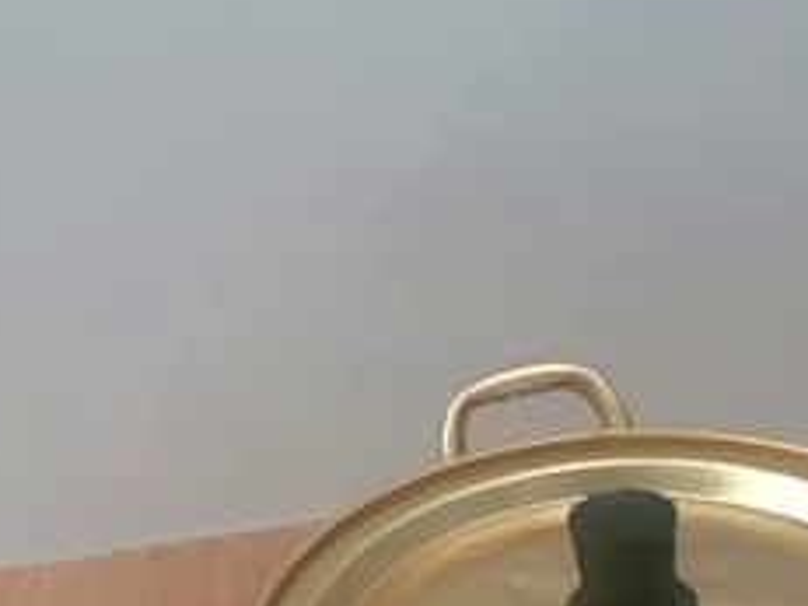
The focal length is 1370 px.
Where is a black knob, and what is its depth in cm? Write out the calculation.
Position in the image: (624, 562)
Edges: (575, 567), (676, 567)
Span in pixels = 676 − 575 = 101 px
True span ≈ 2.1 cm
Distance from the camera = focal length × true span ÷ span in pixels = 1370 × 2.1 ÷ 101 = 28.5 cm
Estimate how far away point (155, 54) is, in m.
0.439
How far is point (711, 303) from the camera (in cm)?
48.8
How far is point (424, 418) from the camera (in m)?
0.501
